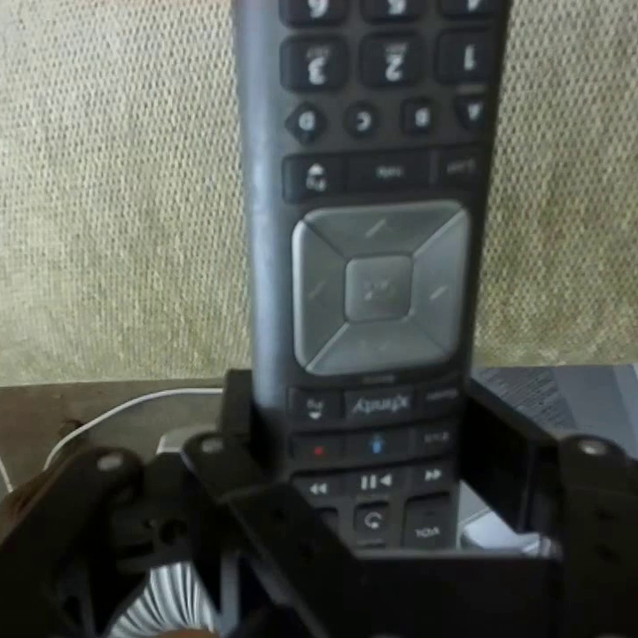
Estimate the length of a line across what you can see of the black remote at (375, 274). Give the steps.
Real size ≈ 4.6 cm
Edge pixels: (252, 274), (478, 274)
Size in the image = 478 - 252 = 226 px
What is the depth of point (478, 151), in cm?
12.2
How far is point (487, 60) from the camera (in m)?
0.116
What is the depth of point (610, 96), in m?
0.237
